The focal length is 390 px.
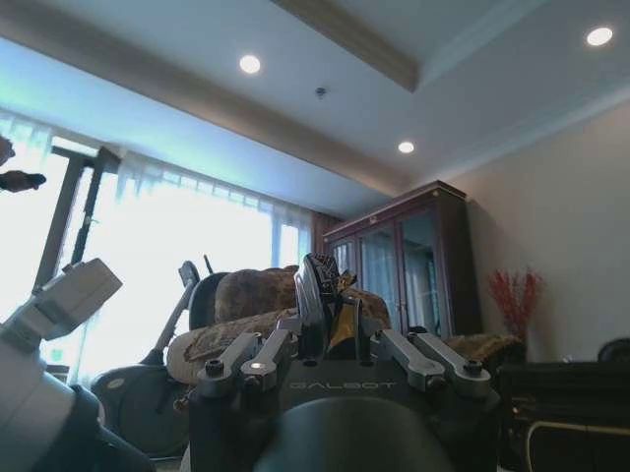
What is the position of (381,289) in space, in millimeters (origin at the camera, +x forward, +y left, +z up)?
(3549, -655, -475)

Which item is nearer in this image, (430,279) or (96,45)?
(96,45)

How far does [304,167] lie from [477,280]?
5.894 ft

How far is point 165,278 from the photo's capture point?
337.5 centimetres

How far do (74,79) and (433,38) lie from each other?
2.432 meters

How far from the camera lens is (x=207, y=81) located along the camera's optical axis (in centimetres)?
285.0

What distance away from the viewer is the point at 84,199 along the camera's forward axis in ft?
10.682

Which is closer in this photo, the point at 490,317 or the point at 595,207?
the point at 595,207

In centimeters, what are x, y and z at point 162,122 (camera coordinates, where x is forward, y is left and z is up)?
(297.0, 114.1, 89.8)

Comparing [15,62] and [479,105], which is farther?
[479,105]

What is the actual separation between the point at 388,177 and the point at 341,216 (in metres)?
0.824

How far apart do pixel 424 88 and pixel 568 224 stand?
4.711 feet

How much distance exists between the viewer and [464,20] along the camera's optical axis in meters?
2.451

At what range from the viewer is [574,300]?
8.509ft

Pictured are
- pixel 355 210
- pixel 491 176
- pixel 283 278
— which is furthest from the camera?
pixel 355 210

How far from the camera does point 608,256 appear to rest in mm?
2492

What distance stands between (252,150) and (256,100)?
1.450ft

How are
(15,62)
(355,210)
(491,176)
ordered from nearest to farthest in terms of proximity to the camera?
(15,62), (491,176), (355,210)

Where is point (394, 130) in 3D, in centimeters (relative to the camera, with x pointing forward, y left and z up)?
(335.0, -73.1, 94.1)

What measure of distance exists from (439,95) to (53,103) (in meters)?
2.884

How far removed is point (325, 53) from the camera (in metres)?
2.578

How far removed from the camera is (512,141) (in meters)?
3.235

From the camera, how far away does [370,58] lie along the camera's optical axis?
2.655 meters
